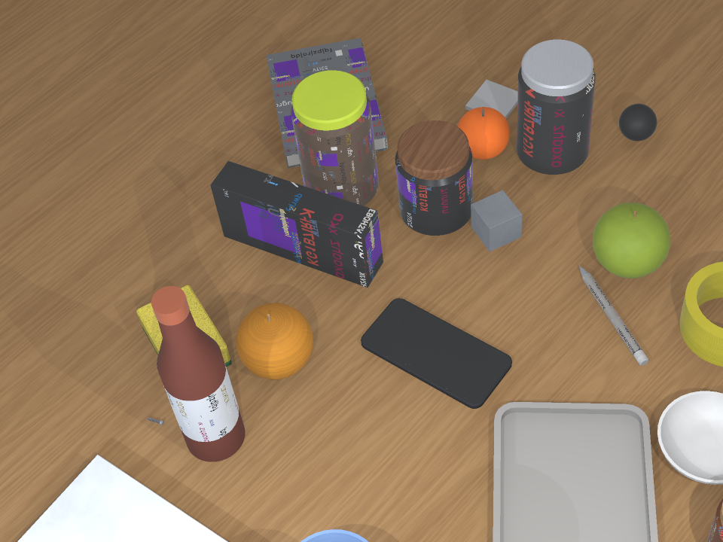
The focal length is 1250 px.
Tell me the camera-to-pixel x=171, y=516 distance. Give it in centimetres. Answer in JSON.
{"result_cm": 117}
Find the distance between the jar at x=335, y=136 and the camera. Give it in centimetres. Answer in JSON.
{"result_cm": 131}
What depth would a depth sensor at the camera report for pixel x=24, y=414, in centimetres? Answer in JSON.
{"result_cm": 129}
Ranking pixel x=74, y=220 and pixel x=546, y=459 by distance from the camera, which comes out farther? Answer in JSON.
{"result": "pixel x=74, y=220"}
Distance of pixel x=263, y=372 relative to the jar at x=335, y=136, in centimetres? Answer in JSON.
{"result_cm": 26}
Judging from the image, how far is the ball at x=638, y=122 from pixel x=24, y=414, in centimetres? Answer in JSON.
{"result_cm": 74}
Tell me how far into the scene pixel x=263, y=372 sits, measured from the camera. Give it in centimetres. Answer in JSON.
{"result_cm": 125}
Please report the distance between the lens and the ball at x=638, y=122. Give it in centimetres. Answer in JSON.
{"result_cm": 142}
